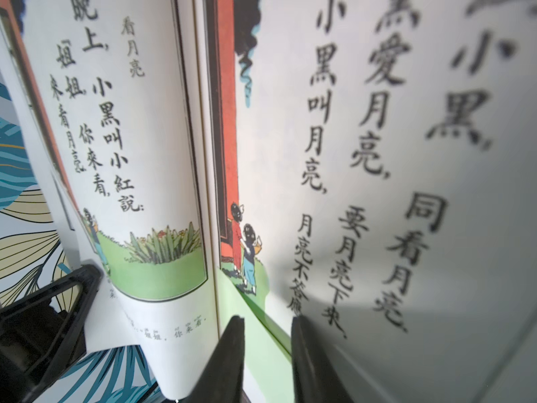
Suppose the right side of the image were blacked out. Would the page seen at <401, 147> be hidden?
a) yes
b) no
-> a
Scanning sideways across the image, starting from which edge, left or right, would the page seen at <401, 147> turn up later?
a) right
b) left
-> b
